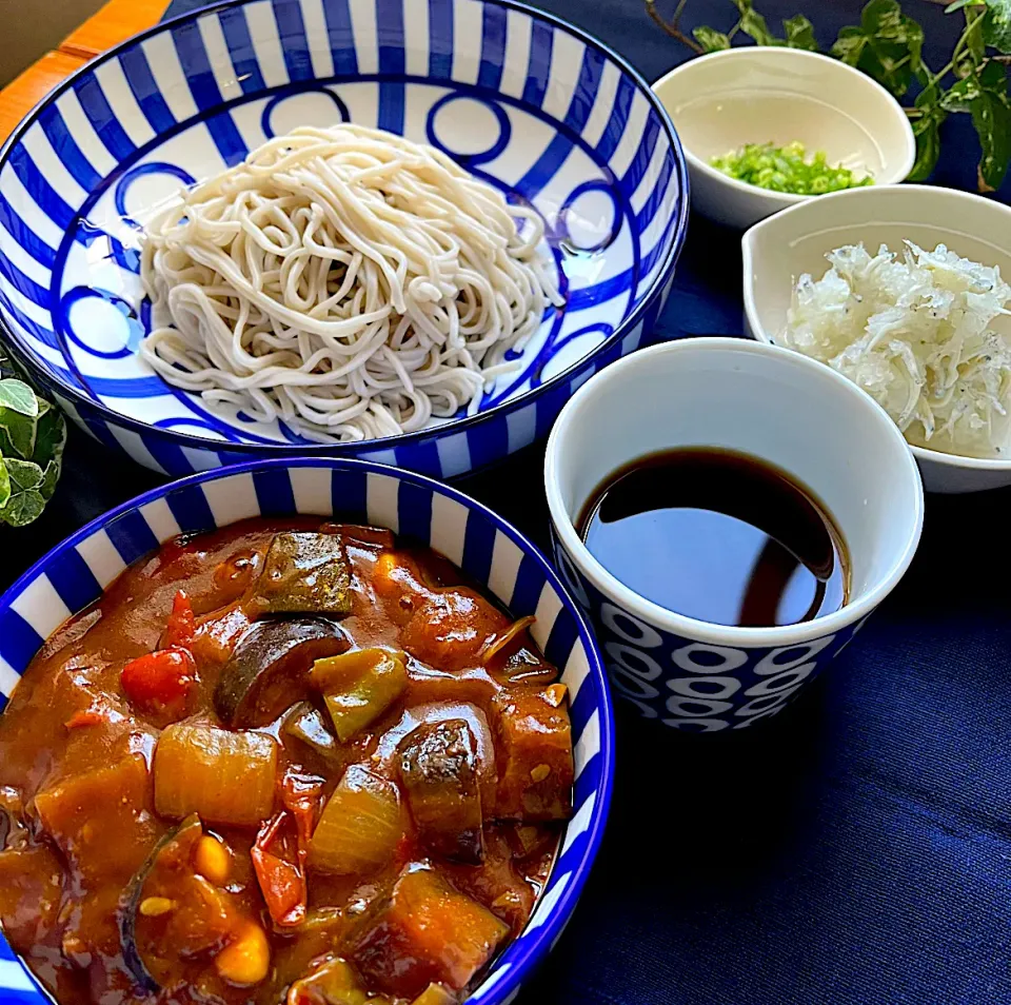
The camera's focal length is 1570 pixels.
1. Distance, the eggplant chunk at <174, 911> to the chopped green onion at <786, 169>? Tell me briefly.
~315 mm
2. What's the distance between the cold soba noodle at <343, 284> and the surface at <451, 25>? Tell me briefly.
It's about 111 mm.
3. For the log: distance between the surface at <603, 110> and the surface at <353, 31>? Tell me briefly.
It's about 92 mm.
4. distance camera the chopped green onion
Tell me briefly.
Maybe 514 mm.
